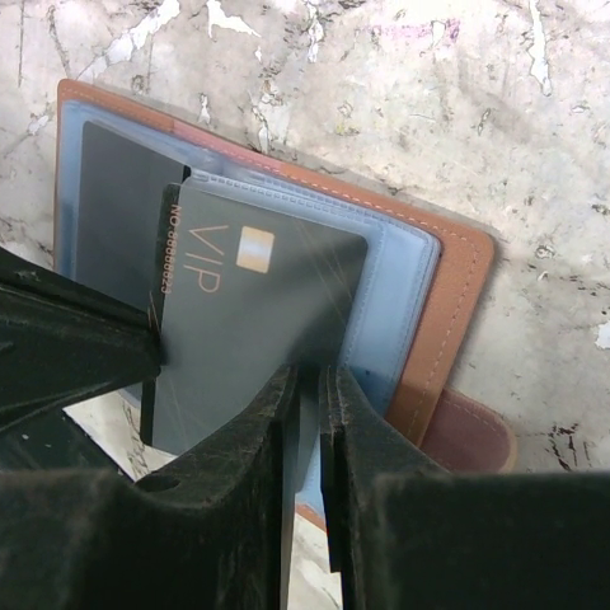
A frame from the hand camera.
Sideways adjustment for the dark grey credit card located at (261, 270) (m)? -> Left 0.014m
what is distance of the dark grey credit card located at (261, 270) to the camera
Give it in m. -> 0.147m
